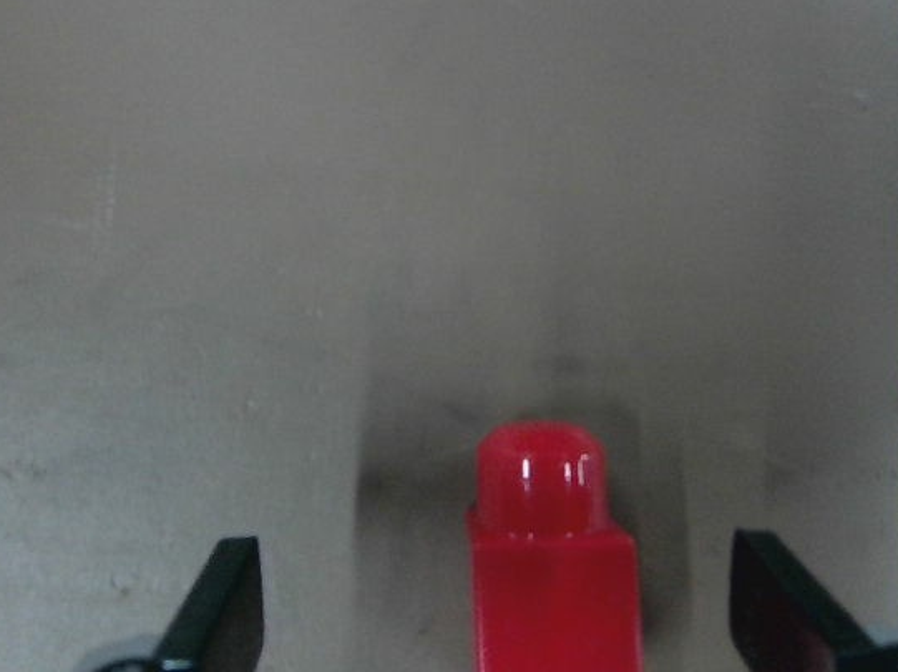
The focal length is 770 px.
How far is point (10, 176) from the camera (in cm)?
18.3
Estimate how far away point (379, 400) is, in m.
0.180
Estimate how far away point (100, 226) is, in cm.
18.3
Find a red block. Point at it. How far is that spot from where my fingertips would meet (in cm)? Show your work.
Where the fingertips would meet: at (491, 551), depth ≈ 16.0 cm
Red block: at (555, 568), depth ≈ 14.8 cm
Forward = object depth - fingertip depth = 14.8 - 16.0 = -1.2 cm
Right of the fingertips ≈ 1.1 cm
Down from the fingertips ≈ -0.1 cm
Straight-line distance = √(forward² + right² + down²) = √((-1.2)² + 1.1² + (-0.1)²) = 1.6 cm
